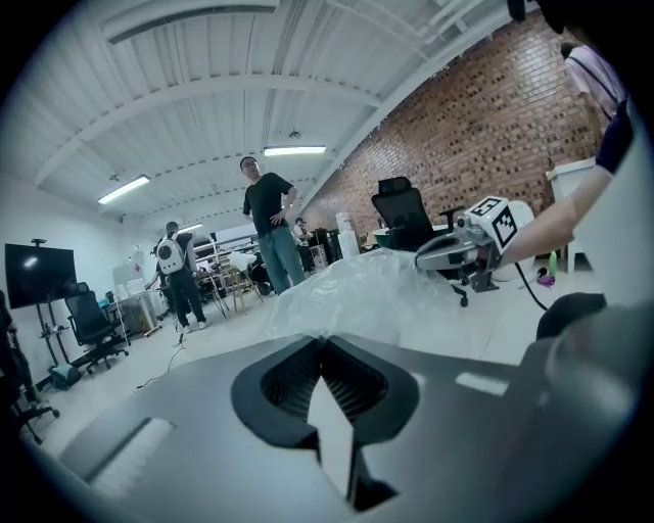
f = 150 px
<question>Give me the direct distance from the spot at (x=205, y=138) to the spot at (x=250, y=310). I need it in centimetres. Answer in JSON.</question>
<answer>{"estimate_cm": 299.5}</answer>
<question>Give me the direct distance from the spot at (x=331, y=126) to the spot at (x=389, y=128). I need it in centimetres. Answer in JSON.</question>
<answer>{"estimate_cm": 116.6}</answer>
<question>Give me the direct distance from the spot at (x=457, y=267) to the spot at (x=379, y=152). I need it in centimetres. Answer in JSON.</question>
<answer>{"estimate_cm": 296.7}</answer>
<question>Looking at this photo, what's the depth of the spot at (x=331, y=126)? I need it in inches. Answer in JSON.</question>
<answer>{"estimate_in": 97.7}</answer>
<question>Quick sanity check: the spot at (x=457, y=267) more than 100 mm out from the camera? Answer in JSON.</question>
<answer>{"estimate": true}</answer>
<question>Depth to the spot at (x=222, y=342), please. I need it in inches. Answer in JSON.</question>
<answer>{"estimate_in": 50.0}</answer>
